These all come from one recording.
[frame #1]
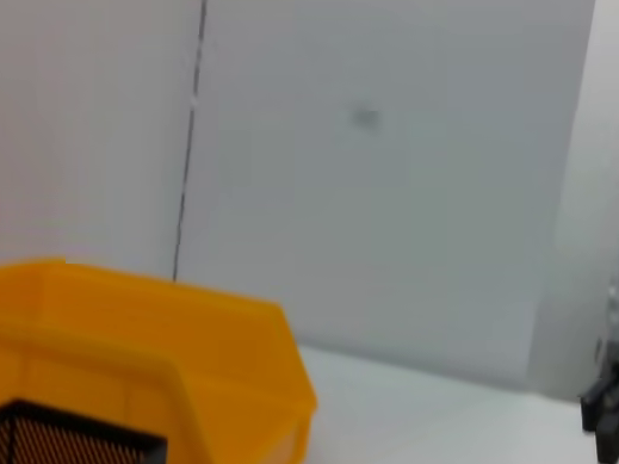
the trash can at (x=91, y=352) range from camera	34.5 cm
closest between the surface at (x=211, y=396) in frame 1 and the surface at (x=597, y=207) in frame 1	the surface at (x=211, y=396) in frame 1
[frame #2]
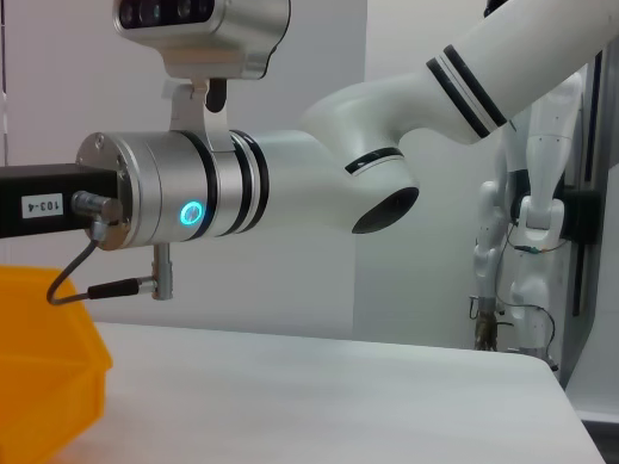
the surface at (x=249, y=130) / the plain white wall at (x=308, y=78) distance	8.2 cm
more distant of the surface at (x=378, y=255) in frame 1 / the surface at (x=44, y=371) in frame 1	the surface at (x=378, y=255) in frame 1
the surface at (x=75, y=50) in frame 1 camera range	58.8 cm
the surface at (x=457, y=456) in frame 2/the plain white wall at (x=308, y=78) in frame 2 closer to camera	the surface at (x=457, y=456) in frame 2
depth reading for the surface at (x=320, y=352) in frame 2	71.9 cm
